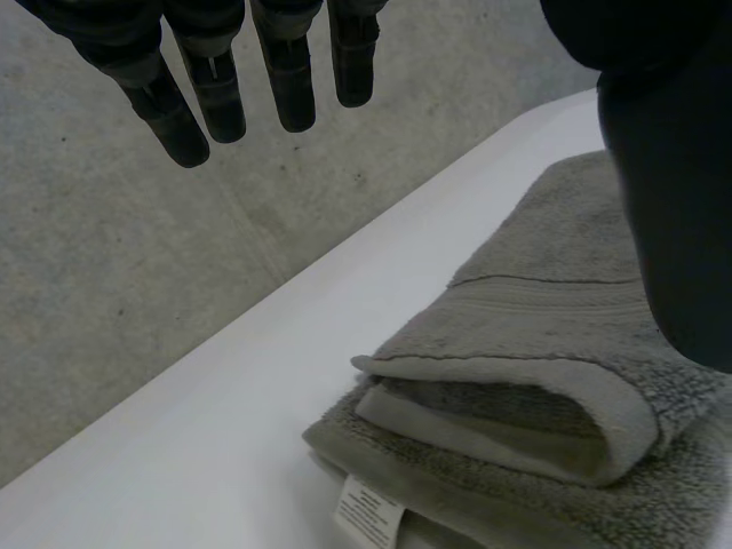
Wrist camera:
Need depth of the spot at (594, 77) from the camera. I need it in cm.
107.2 cm.

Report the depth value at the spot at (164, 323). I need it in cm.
62.6 cm.

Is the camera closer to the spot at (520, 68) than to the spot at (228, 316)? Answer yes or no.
No.

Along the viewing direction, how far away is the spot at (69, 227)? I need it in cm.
56.4 cm.

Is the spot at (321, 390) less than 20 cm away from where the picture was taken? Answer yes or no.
No.

